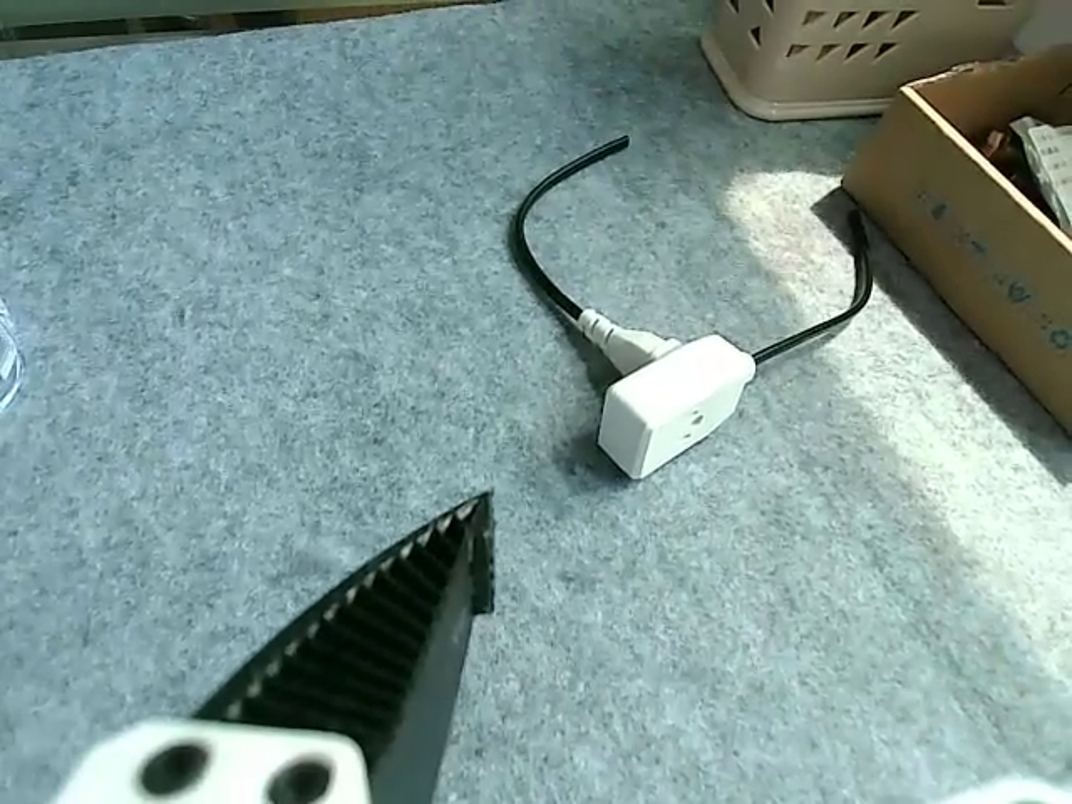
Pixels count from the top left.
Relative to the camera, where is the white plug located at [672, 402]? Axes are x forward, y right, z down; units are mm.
(224, 41, 0)
